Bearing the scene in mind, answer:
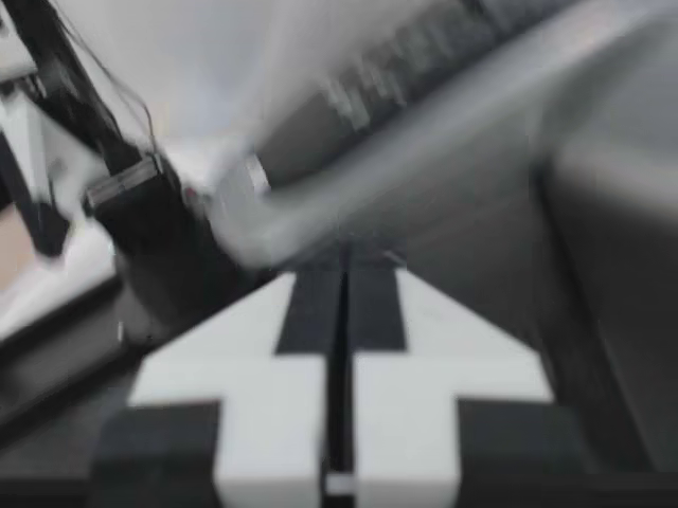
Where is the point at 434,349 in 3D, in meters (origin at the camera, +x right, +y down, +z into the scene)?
(0.011, 0.010, 0.075)

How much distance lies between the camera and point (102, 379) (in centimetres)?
70.5

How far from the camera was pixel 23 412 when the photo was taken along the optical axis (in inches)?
27.51

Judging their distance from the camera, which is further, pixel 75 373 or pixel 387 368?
pixel 75 373

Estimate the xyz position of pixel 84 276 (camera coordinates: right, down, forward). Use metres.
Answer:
(-0.323, 0.016, 0.866)

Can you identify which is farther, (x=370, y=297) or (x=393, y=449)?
(x=370, y=297)

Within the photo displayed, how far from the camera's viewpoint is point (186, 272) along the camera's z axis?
658 mm

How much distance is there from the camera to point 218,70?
934mm

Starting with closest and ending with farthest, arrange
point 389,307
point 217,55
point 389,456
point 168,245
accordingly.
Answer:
point 389,456 < point 389,307 < point 168,245 < point 217,55

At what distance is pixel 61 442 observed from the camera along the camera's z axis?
0.651 m

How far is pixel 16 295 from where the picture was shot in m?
0.906

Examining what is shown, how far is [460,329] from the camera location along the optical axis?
8.0 cm

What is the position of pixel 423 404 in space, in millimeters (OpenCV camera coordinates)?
(8, 14, 65)

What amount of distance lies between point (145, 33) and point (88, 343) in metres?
0.431

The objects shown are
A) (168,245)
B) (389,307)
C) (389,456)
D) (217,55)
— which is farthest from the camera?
(217,55)

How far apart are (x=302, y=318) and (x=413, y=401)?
0.023 metres

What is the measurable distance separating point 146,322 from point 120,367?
57 mm

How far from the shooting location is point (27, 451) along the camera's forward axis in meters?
0.663

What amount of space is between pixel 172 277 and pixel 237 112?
1.259ft

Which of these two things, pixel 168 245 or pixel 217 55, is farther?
pixel 217 55

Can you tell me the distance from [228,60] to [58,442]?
542 mm

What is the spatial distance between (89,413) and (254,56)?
0.514 m

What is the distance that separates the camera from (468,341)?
0.252 feet
